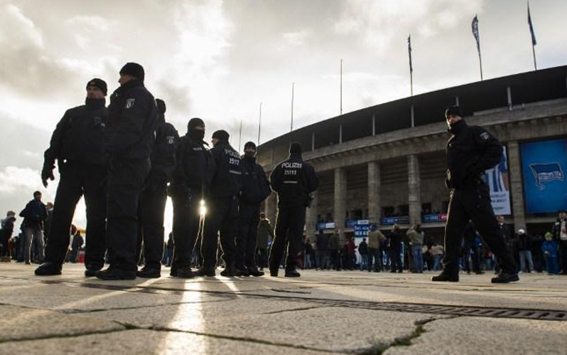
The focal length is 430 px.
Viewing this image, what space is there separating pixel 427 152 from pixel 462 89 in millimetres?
5632

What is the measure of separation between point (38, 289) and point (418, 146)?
1162 inches

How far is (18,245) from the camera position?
17148 millimetres

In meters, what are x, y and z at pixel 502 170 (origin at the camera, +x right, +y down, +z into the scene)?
(13.70, -0.44, 26.00)

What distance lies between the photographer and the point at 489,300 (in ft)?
7.95

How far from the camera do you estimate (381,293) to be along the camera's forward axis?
302cm

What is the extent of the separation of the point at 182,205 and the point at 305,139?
36810 millimetres

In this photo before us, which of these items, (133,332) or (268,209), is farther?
(268,209)

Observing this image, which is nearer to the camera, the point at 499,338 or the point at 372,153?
the point at 499,338

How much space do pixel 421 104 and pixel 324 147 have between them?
28.1ft

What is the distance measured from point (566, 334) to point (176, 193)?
446 cm

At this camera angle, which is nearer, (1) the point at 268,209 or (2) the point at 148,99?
(2) the point at 148,99

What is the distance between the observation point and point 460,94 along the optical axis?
30.9 metres

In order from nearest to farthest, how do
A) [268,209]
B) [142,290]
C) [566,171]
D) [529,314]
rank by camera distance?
[529,314] → [142,290] → [566,171] → [268,209]

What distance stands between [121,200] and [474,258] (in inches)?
457

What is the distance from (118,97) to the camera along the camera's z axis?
3.96 metres

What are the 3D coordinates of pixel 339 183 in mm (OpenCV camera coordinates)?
(4531, 505, 33888)

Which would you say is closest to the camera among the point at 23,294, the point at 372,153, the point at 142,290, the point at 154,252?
the point at 23,294

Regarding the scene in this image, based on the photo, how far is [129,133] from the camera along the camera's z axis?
376 centimetres

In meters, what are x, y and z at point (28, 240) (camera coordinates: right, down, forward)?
(-6.60, 1.61, 11.39)

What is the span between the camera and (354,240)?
25.5 metres

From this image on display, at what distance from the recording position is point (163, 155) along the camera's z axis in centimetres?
474

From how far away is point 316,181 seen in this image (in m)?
6.52
